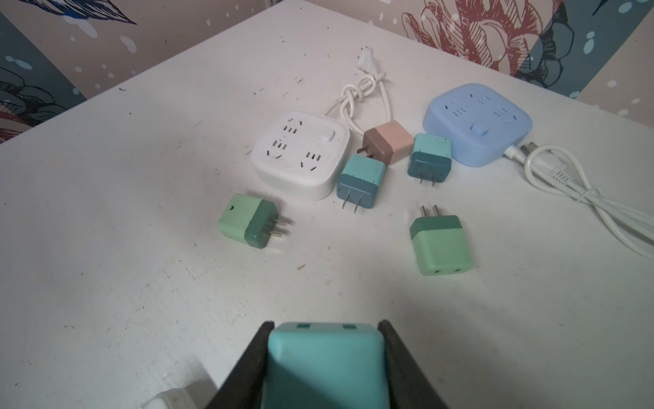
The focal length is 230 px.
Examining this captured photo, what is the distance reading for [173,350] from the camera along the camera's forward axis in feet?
0.620

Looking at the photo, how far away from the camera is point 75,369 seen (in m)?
0.185

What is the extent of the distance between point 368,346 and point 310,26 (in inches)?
21.19

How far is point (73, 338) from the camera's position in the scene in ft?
0.641

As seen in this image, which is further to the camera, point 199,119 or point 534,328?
point 199,119

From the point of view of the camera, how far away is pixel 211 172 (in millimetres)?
282

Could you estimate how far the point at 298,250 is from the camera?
228 mm

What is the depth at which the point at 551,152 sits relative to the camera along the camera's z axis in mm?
263

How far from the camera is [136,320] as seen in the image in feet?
0.659

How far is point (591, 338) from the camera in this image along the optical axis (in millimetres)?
184

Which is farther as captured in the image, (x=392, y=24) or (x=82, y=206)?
(x=392, y=24)

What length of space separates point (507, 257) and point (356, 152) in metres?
0.180

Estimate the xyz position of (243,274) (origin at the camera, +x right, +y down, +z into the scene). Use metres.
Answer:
(-0.078, 0.066, 0.218)

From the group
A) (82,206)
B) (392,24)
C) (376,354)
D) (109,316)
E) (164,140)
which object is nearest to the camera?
(376,354)

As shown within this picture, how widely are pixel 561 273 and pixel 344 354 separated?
0.825ft

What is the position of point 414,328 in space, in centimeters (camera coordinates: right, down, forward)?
(7.4, 10.0, 19.2)

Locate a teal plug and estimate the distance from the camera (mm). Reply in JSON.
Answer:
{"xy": [325, 365], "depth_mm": 72}

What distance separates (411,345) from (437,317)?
32 mm
